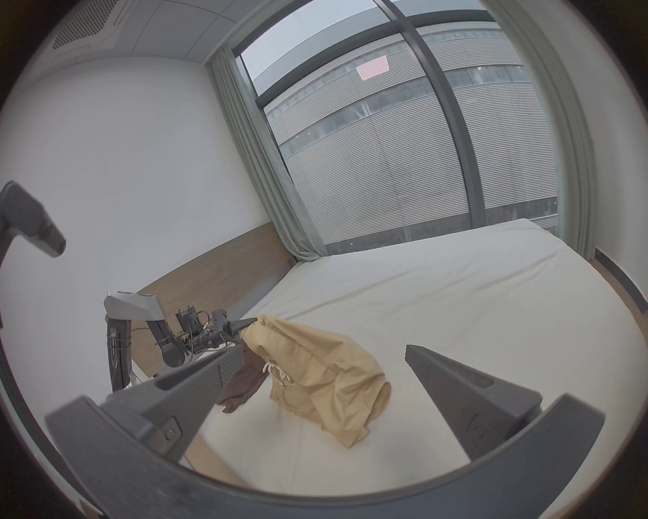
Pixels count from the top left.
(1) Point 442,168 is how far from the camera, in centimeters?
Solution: 102.6
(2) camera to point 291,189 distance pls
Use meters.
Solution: 1.409
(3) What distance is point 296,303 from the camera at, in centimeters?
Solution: 100.5
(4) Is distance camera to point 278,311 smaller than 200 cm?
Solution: yes
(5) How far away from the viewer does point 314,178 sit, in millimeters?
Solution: 1431
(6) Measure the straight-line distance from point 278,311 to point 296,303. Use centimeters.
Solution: 11.5
